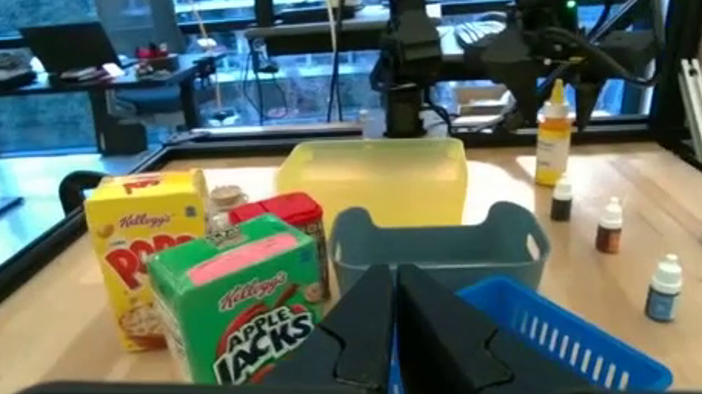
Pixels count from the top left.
To line the gripper up with the green box seen at [237, 300], it should move 60 mm to the left and 68 mm down.
Measured along the approach axis, the fingertips are short of the green box seen at [237, 300] by 105 mm.
